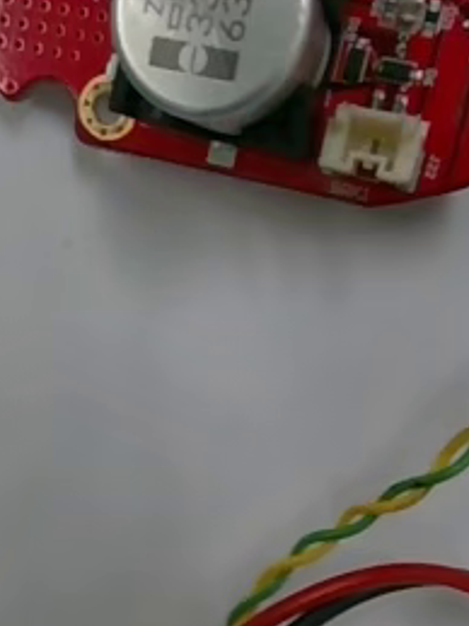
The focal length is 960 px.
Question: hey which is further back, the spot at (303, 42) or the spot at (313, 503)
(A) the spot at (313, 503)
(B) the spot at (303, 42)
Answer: A

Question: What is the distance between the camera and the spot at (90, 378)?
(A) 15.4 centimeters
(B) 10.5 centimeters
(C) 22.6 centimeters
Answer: B

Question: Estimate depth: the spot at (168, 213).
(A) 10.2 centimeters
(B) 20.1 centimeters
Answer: A

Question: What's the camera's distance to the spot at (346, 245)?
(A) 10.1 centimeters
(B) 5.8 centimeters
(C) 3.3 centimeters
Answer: A

